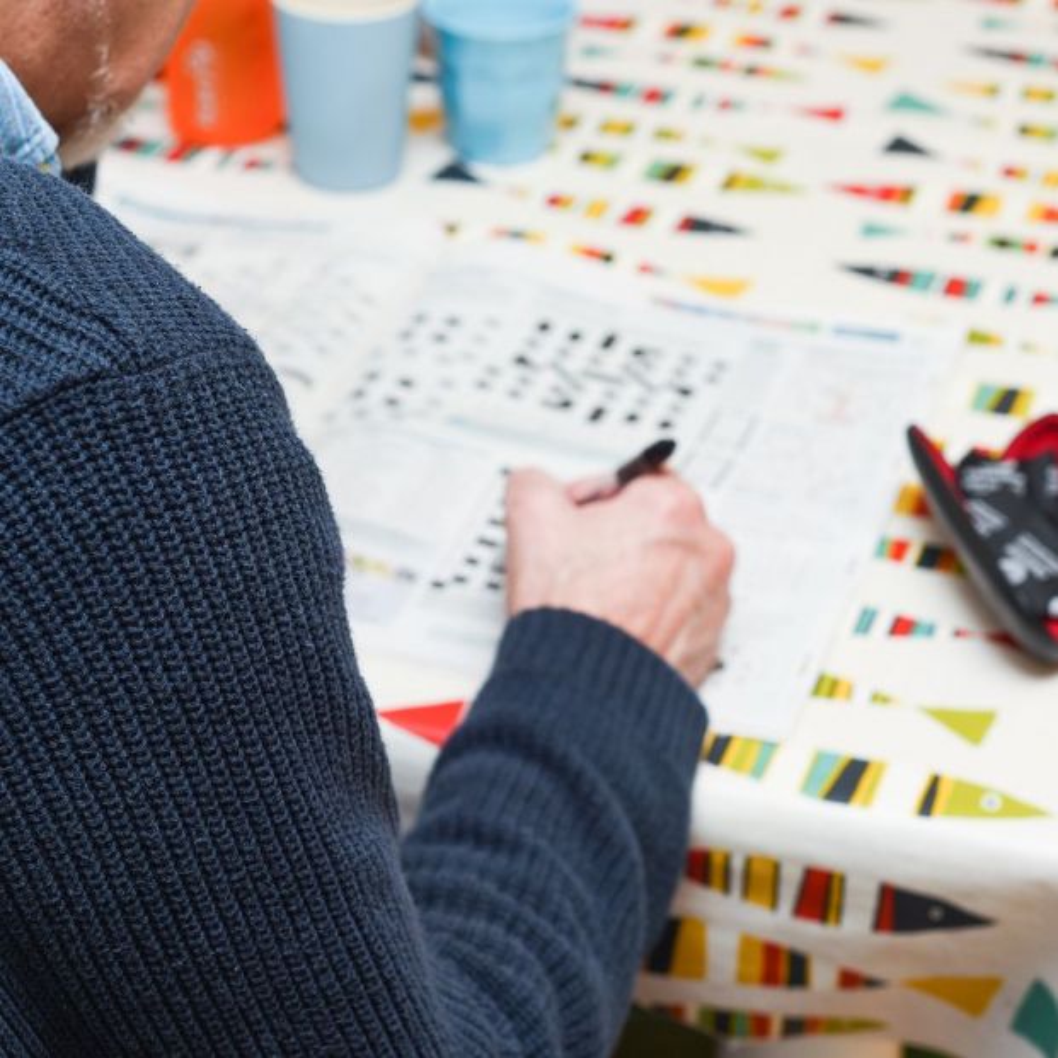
From one end to the other, the sweater cuff is roughly 0.09 meters.
Taking depth into account, the sweater cuff at pixel 607,682 and the crossword puzzle page at pixel 568,409 are 0.24 meters apart.
From the viewpoint of this photo, the sweater cuff is 1.12 meters away.
